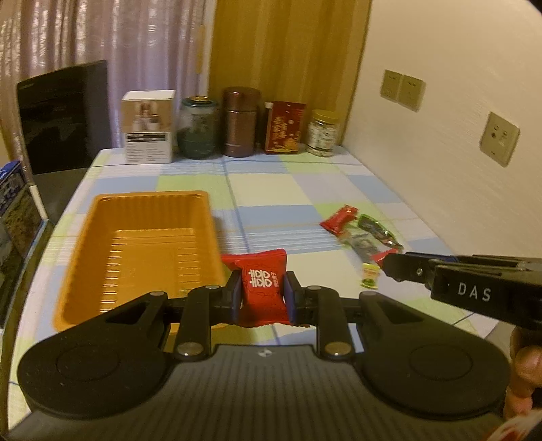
Compute the norm of the vector from the brown canister @ (240, 108) to the orange tray @ (140, 244).
a: 30 cm b: 20 cm c: 13 cm d: 45 cm
d
With the gripper opened to 20 cm, will the brown canister fit between the fingers?
a: No b: Yes
b
